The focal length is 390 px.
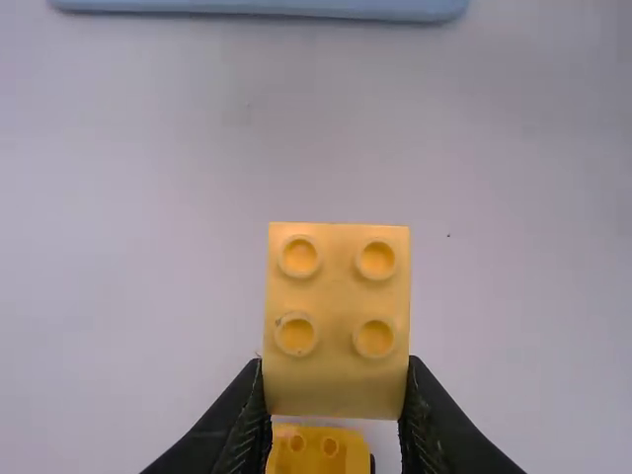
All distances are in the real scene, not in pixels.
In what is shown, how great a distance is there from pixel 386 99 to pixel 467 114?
0.061m

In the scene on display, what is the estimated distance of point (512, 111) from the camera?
284 mm

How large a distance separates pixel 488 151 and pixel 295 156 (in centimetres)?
13.6

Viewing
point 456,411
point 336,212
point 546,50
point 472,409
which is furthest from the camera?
point 546,50

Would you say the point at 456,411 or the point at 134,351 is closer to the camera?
the point at 456,411

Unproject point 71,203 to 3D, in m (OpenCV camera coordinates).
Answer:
(-0.175, -0.025, 0.264)

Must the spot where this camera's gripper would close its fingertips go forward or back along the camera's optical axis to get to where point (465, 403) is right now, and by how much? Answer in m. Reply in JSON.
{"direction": "forward", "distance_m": 0.117}

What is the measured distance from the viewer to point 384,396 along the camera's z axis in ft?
0.275

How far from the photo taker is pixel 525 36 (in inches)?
12.29

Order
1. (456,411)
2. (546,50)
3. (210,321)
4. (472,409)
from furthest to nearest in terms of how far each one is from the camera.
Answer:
(546,50), (210,321), (472,409), (456,411)

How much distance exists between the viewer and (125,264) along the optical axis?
0.808 ft

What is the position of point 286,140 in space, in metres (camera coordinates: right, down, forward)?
(-0.027, -0.072, 0.279)

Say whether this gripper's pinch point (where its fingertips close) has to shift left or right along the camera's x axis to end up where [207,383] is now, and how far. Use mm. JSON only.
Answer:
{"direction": "left", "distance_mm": 67}

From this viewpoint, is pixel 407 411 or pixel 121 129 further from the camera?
pixel 121 129

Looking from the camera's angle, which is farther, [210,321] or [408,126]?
[408,126]

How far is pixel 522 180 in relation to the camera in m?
0.263

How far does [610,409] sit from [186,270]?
0.845 ft

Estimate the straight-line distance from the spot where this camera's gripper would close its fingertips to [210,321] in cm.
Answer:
15.4

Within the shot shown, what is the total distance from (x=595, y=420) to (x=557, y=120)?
0.201 meters

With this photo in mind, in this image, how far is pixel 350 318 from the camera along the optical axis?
8.3cm

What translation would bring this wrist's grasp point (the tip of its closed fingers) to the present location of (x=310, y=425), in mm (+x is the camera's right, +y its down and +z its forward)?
(-8, 59, 100)

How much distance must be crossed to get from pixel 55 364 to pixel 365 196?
0.707ft

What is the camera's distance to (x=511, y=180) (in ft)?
0.863

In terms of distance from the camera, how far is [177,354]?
0.225 meters

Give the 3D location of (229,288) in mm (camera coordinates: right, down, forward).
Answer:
(-59, 30, 239)

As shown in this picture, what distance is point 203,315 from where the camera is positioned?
0.233 meters

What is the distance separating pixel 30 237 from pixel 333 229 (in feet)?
0.859
